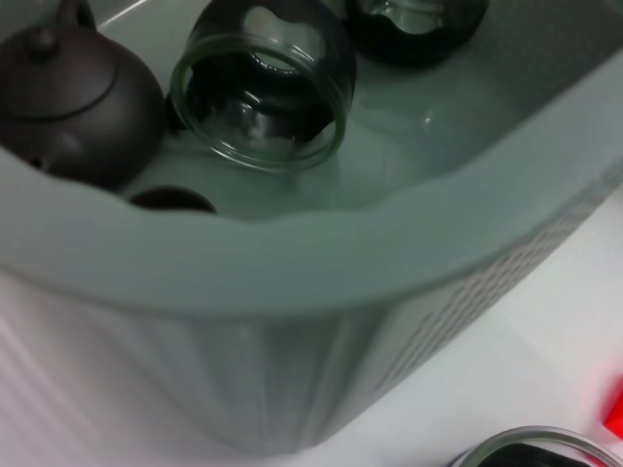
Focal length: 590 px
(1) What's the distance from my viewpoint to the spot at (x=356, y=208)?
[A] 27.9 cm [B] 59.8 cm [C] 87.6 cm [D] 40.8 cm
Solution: A
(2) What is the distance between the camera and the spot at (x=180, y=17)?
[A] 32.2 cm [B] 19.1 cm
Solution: A
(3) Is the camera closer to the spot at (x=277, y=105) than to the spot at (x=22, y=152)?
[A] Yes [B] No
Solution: B
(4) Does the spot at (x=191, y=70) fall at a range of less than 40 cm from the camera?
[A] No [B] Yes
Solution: B
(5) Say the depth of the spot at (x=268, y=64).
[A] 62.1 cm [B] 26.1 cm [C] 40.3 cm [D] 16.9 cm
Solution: B
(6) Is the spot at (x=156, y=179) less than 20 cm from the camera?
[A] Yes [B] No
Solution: B
